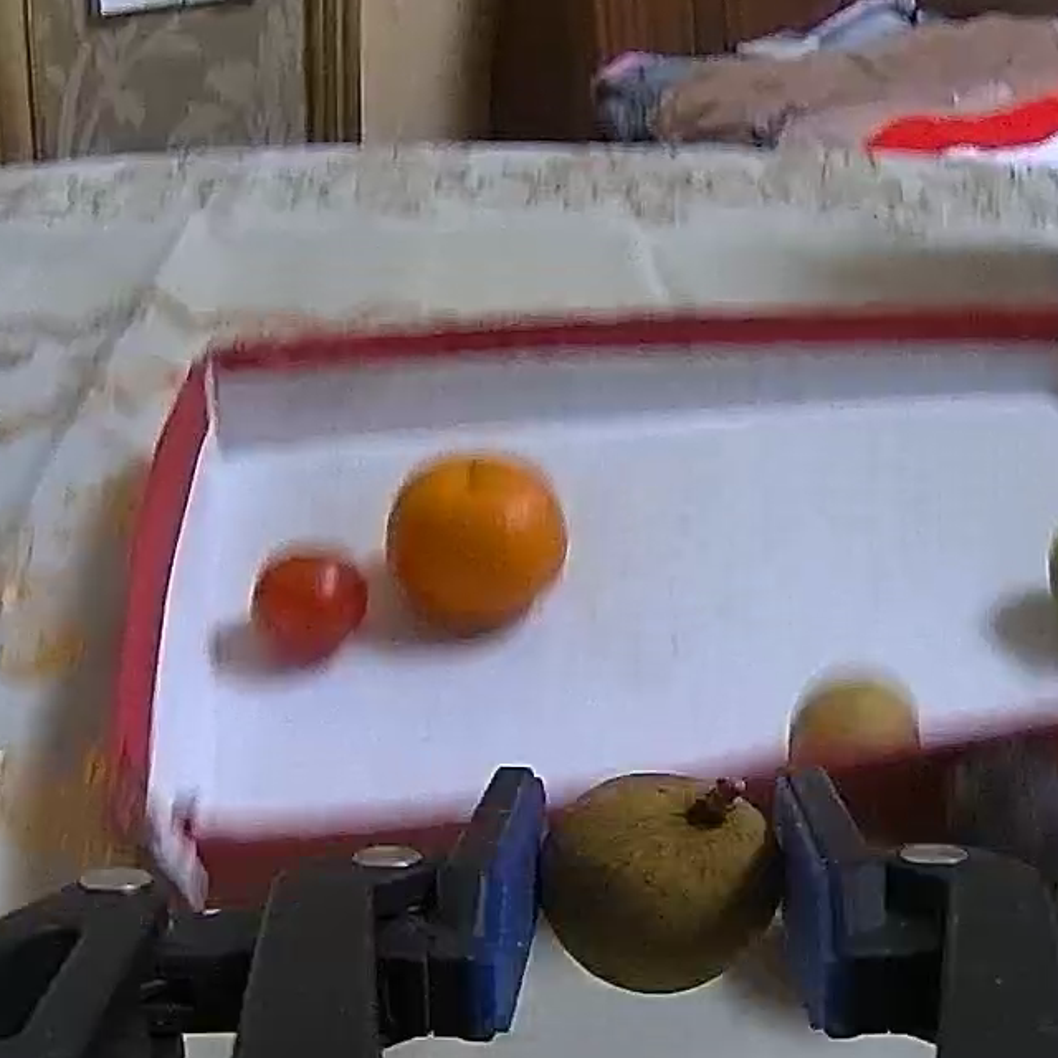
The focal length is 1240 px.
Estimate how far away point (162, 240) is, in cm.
52.5
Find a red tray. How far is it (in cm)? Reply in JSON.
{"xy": [784, 495], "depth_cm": 35.9}
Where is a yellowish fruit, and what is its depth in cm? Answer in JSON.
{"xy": [655, 875], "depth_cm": 13.3}
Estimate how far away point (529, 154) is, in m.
0.670
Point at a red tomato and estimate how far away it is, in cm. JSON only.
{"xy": [306, 605], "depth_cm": 26.9}
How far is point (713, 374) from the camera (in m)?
0.391
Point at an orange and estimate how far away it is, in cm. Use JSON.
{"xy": [471, 531], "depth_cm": 28.1}
